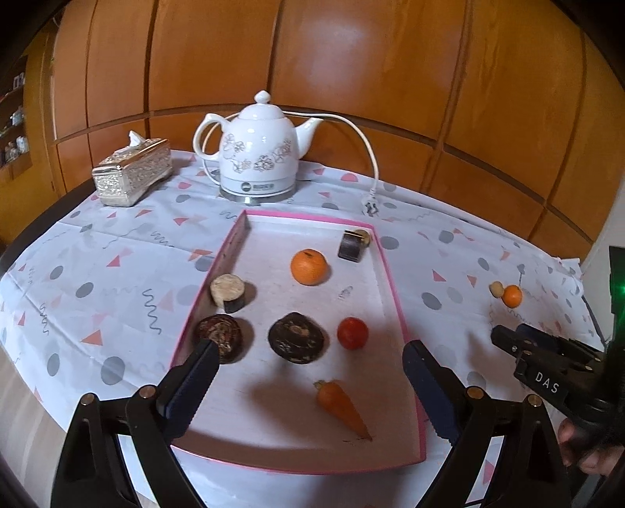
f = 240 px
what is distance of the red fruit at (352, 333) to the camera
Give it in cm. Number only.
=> 20.3
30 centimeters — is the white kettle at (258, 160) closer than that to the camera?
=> no
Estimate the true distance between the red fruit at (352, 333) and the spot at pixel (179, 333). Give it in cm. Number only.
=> 16.4
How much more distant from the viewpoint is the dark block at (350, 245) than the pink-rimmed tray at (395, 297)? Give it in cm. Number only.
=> 5.2
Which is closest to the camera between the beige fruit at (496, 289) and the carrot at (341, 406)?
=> carrot
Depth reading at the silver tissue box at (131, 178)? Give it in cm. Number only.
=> 34.7
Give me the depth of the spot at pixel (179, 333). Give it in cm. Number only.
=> 20.4
